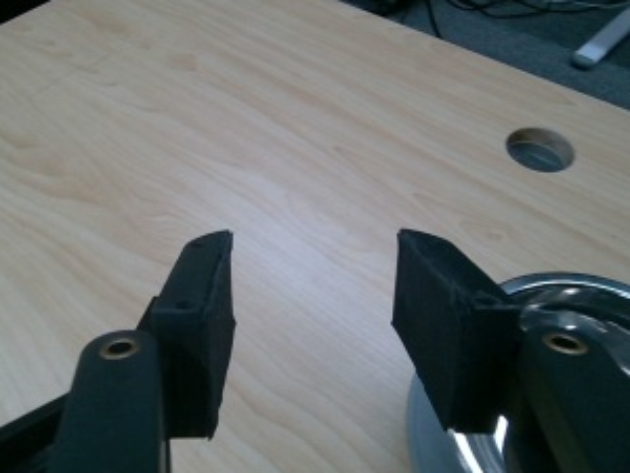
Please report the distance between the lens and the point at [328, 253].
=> 0.309m
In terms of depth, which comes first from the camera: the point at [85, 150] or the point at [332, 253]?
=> the point at [332, 253]
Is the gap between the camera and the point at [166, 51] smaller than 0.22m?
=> no
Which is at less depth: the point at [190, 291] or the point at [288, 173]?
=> the point at [190, 291]
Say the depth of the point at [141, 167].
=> 0.357m
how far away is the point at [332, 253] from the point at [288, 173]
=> 0.080m
